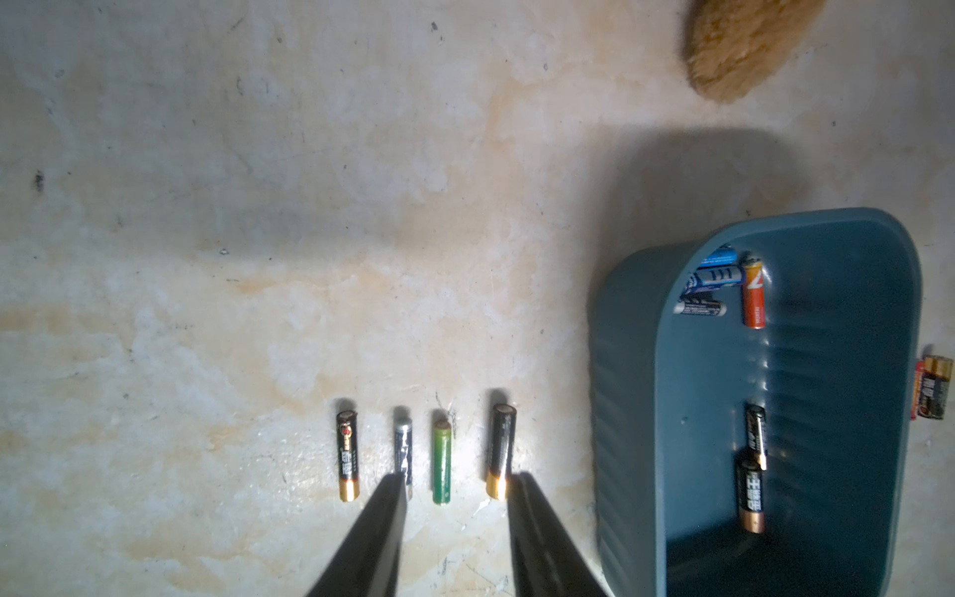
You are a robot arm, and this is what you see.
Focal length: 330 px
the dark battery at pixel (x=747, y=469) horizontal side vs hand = right
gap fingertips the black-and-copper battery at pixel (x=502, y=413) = 9.3 cm
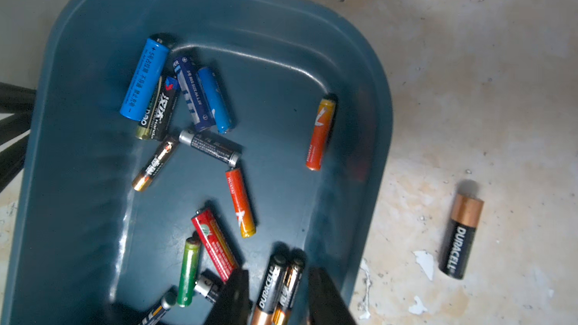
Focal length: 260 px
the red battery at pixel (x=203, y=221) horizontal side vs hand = left
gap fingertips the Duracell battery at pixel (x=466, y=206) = 13.4 cm
